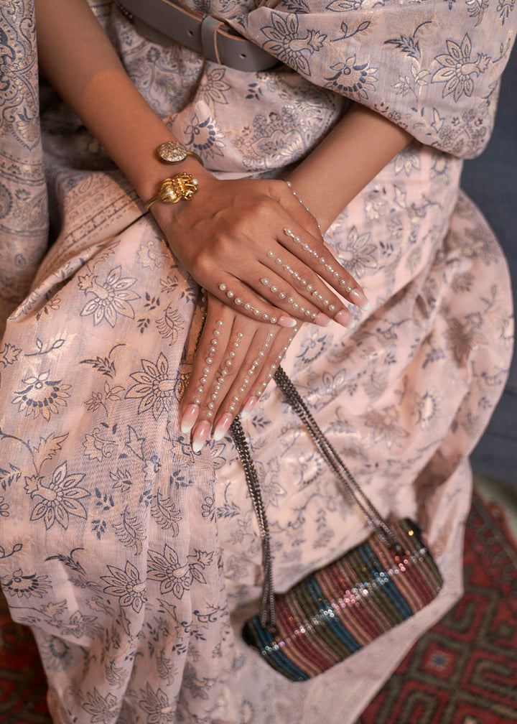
1. Give your best guess for how wide the sequined handbag located at (341, 582) is.
166 mm
